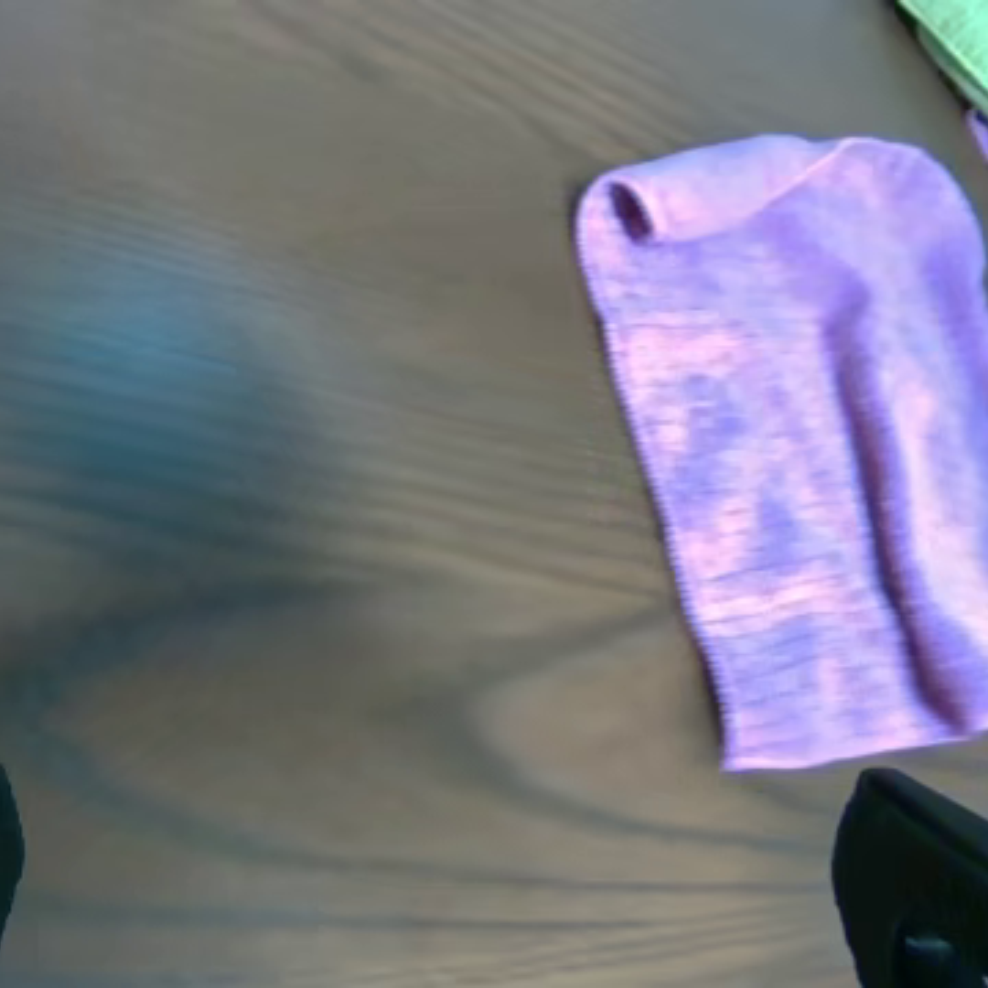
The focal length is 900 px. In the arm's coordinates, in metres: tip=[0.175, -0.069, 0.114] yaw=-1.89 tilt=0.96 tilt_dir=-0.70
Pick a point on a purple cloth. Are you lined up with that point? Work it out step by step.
Purple cloth: pixel (780, 251)
Going straight down, the gripper lands at: (135, 843)
Offset right in the picture ≈ 0.240 m
Offset up in the picture ≈ 0.248 m
Picture right, in the arm's axes = (cos(yaw), sin(yaw)) = (cos(-1.89), sin(-1.89)) = (-0.314, -0.949)
Picture up, in the arm's axes = (-sin(yaw), cos(yaw)) = (0.949, -0.314)
Move = offset right * picture right + offset up * picture up = 0.240 * (-0.314, -0.949) + 0.248 * (0.949, -0.314) = (0.160, -0.306) m
Goal = tip + move = (0.175, -0.069) + (0.160, -0.306) = (0.335, -0.375) m
Length of the move = sqrt(0.160^2 + (-0.306)^2) = 0.345 m
Lined up (within 0.02 m)? 0.345 >= 0.02, so no
